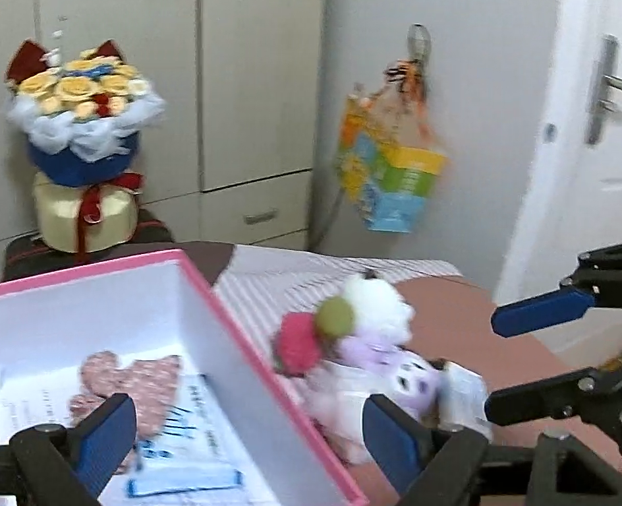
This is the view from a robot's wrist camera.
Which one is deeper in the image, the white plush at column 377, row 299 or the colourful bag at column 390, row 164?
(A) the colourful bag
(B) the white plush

(A) the colourful bag

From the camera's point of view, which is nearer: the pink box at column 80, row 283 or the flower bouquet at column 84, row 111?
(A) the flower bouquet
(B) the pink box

(B) the pink box

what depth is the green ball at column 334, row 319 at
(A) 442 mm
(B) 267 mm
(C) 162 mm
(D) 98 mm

(A) 442 mm

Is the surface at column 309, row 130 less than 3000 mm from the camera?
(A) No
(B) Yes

(B) Yes

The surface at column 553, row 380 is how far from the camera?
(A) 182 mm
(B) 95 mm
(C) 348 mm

(A) 182 mm

